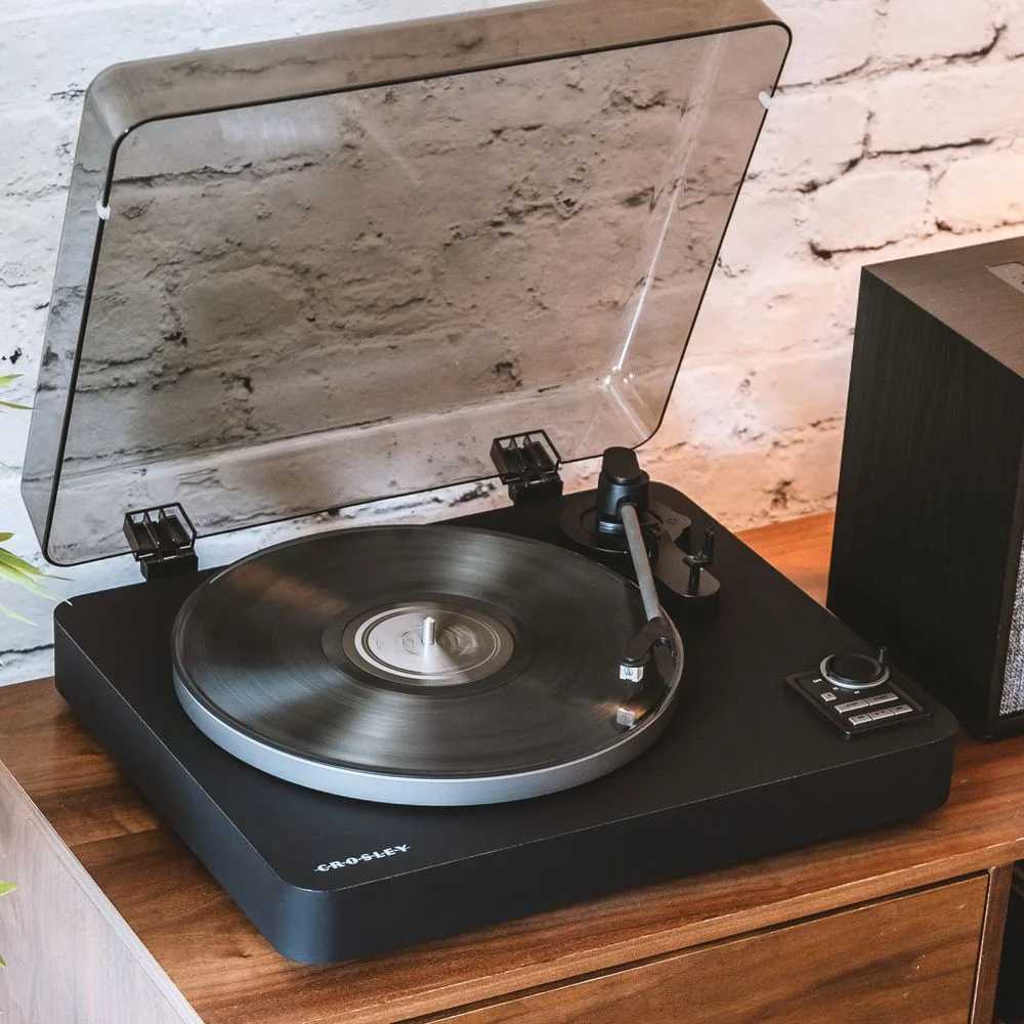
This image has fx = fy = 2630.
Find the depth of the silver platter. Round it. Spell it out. One hundred fifty-four centimetres
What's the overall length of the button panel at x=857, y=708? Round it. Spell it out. Nine centimetres
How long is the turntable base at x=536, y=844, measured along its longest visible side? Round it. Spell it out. Forty-six centimetres
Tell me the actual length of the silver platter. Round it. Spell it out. Thirty centimetres
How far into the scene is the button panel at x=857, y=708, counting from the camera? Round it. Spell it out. One hundred fifty-five centimetres
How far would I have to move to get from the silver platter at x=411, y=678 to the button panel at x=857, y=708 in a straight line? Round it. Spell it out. Twenty-six centimetres
